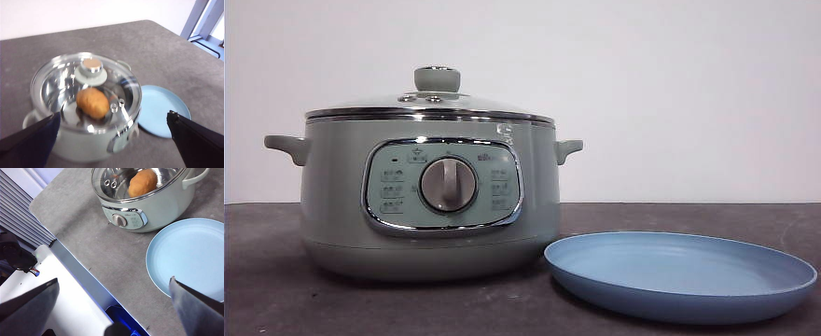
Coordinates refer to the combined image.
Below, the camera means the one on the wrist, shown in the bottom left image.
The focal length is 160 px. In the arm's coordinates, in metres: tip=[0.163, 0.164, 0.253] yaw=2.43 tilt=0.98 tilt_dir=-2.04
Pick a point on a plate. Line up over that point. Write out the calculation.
Plate: at (190, 257)
Spot straight below the gripper: (153, 323)
Error right in the picture: about 0.102 m
Error up in the picture: about 0.130 m
Picture right, in the arm's axes = (cos(yaw), sin(yaw)) = (cos(2.43), sin(2.43)) = (-0.757, 0.653)
Picture up, in the arm's axes = (-sin(yaw), cos(yaw)) = (-0.653, -0.757)
Move = error right * picture right + error up * picture up = 0.102 * (-0.757, 0.653) + 0.130 * (-0.653, -0.757) = (-0.162, -0.032) m
Goal = tip + move = (0.163, 0.164) + (-0.162, -0.032) = (0.001, 0.132) m
Distance to move = sqrt((-0.162)^2 + (-0.032)^2) = 0.165 m
Lined up to begin with (within 0.02 m)? 0.165 >= 0.02, so no
